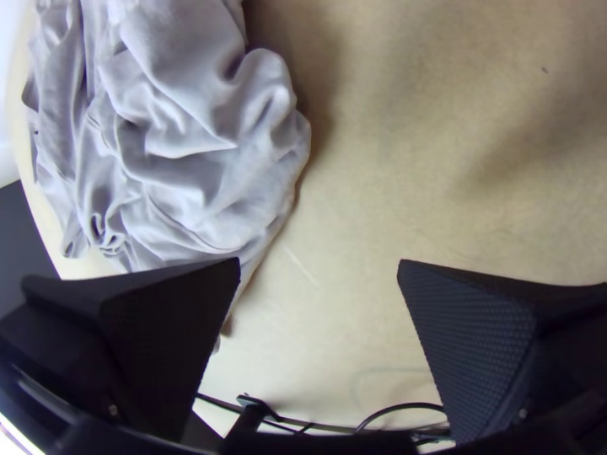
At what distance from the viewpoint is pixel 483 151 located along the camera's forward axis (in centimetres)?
10.7

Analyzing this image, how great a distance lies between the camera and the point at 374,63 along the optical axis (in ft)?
0.357

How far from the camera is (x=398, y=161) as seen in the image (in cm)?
12.6

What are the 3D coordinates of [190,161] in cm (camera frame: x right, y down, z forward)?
(-6.2, -3.5, 14.7)

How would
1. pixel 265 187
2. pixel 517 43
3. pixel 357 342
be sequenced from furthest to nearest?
pixel 357 342 → pixel 265 187 → pixel 517 43

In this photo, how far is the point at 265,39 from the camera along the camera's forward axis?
0.398 feet

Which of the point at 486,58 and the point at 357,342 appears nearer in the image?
the point at 486,58

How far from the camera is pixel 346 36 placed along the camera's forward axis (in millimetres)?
107

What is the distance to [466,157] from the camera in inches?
4.41

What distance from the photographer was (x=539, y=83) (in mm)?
82

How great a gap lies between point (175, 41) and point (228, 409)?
461 millimetres

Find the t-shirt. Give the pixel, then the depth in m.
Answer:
(196, 152), 0.135 m

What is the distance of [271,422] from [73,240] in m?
0.332

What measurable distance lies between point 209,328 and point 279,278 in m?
0.100

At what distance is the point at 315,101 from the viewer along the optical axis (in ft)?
0.419

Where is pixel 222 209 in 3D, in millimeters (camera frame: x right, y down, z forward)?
(-44, -9, 155)

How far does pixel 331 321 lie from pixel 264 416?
23.3 centimetres

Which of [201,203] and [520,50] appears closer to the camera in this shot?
[520,50]
